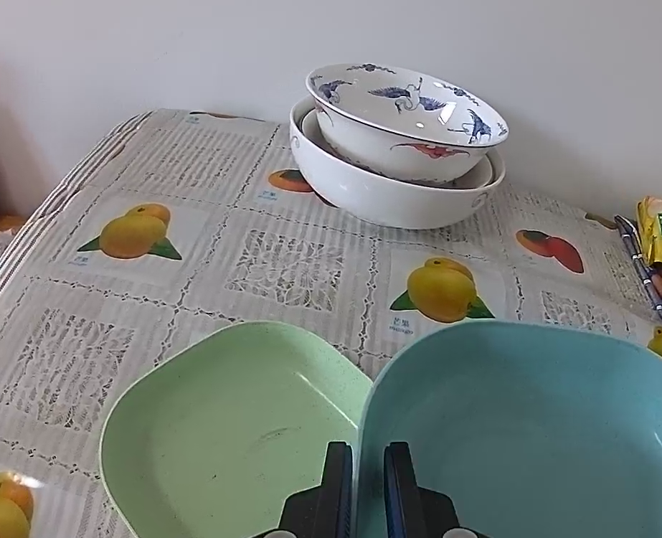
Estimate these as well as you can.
### What's the distance to the spot at pixel <275, 496> from the camera position, in millimetres? Number only.
201

### What's the distance to the spot at pixel <282, 128> from the camera position, in millimetres? Number only.
489

### What's the distance to the spot at pixel <168, 4> from the camera position, in millimetres? Number only.
416

### What's the distance to the spot at pixel <490, 264> from the camera position, in millimetres? Number only.
368

